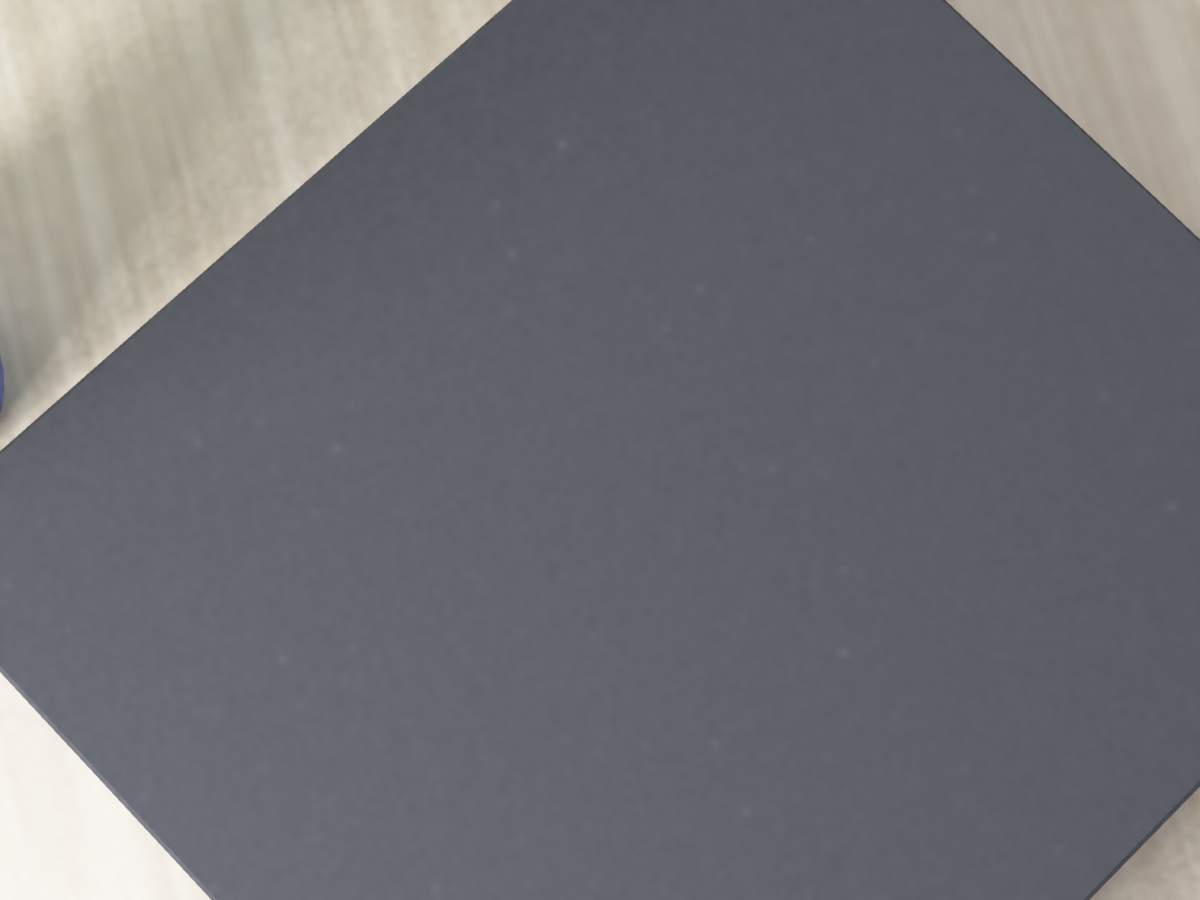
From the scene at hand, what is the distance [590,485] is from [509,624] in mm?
29

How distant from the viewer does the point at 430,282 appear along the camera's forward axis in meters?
0.507

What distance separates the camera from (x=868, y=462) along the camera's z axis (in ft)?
1.642

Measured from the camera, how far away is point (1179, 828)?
0.542m

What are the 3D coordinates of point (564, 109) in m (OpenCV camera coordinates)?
(-0.007, -0.063, 0.516)

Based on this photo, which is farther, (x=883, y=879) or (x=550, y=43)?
(x=550, y=43)

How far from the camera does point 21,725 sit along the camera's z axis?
541 mm

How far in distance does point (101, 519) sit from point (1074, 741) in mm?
177

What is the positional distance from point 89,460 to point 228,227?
0.286 ft

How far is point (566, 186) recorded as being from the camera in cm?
51.2

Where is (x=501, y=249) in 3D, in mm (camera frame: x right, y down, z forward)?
(-18, -37, 509)

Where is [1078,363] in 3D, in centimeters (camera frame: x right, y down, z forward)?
(8.7, -1.6, 50.6)

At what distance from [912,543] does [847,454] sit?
2.0 cm

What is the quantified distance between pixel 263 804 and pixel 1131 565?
0.159m

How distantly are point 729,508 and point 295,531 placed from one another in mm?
78

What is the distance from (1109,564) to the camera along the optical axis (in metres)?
0.497

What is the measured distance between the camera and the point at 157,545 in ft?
1.618

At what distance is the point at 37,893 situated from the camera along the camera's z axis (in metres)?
0.533

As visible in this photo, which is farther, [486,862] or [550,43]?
[550,43]

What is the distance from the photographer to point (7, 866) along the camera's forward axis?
1.754 feet
